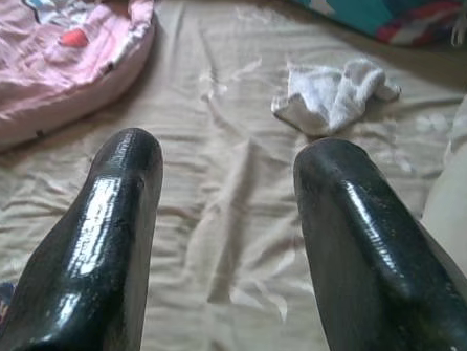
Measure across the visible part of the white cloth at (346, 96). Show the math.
True span ≈ 20.1 cm
Opposite edges: (272, 104), (399, 91)
Span in pixels = sqrt((399 - 272)^2 + (104 - 91)^2) = 128 px
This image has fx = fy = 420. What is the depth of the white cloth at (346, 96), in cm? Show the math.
Distance = focal length * true span / span in pixels = 420 * 20.1 / 128 = 66.0 cm
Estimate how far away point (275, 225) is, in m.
0.519
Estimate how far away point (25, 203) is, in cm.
59.8
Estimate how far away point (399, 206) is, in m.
0.071
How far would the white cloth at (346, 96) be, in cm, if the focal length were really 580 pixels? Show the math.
Distance = focal length * true span / span in pixels = 580 * 20.1 / 128 = 91.1 cm
